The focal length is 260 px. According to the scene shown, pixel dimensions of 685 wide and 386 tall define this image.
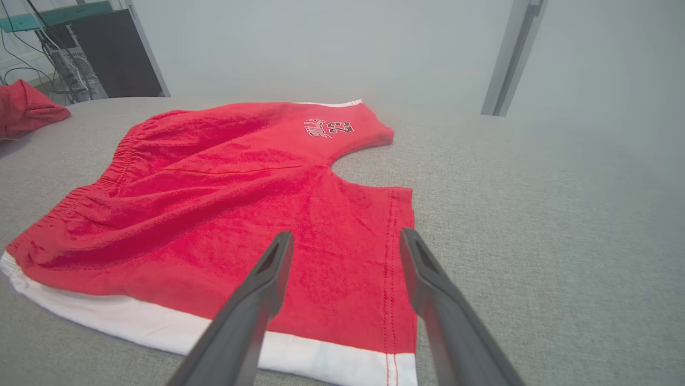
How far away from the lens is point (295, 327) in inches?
6.31

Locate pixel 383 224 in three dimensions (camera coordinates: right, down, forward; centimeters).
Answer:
(3.2, 0.7, 21.0)

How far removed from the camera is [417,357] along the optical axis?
154 mm

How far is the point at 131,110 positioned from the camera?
429 mm

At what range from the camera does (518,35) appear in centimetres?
54.3

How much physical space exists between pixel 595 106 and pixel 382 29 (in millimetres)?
522

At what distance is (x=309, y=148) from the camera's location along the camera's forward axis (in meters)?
0.290

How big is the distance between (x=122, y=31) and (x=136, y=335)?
6.124 ft

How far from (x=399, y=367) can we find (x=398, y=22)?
0.676 meters

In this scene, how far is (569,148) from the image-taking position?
1.036ft

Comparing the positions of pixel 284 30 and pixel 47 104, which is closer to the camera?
pixel 47 104

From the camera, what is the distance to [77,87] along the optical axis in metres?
1.196

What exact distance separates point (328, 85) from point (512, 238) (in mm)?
643

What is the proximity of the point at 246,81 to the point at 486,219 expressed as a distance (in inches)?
30.23

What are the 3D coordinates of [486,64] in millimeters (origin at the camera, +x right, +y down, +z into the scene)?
(324, -343, 592)

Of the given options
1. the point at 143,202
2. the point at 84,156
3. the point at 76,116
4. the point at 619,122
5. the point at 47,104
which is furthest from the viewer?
the point at 619,122

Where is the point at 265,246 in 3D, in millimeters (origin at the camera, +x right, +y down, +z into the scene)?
(-58, 23, 200)

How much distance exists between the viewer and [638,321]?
160mm

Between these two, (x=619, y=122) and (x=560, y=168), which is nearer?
(x=560, y=168)

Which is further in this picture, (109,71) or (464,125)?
(109,71)

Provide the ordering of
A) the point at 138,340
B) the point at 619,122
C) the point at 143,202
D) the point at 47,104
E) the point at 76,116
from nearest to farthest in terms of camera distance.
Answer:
the point at 138,340 → the point at 143,202 → the point at 47,104 → the point at 76,116 → the point at 619,122

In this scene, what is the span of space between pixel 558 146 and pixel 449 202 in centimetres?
20.3

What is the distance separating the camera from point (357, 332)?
15.7 cm
